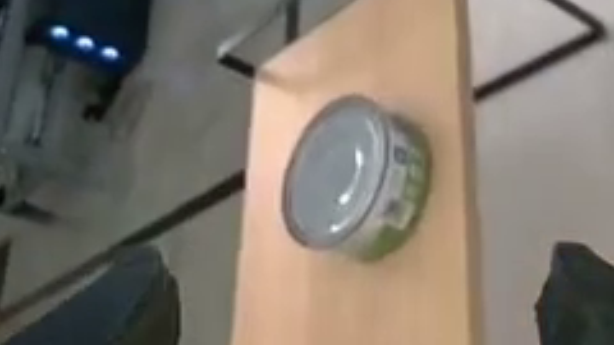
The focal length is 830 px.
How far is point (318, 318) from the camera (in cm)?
46.2
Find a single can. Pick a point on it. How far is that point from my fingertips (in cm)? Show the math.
Where the fingertips would meet: at (355, 291), depth ≈ 11.0 cm
Single can: at (346, 169), depth ≈ 43.0 cm
Ahead = object depth - fingertip depth = 43.0 - 11.0 = 32.0 cm
Right of the fingertips ≈ 2.5 cm
Down from the fingertips ≈ -0.7 cm
Straight-line distance = √(ahead² + right² + down²) = √(32.0² + 2.5² + (-0.7)²) = 32.1 cm
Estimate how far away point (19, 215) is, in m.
4.244
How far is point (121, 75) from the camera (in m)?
3.869
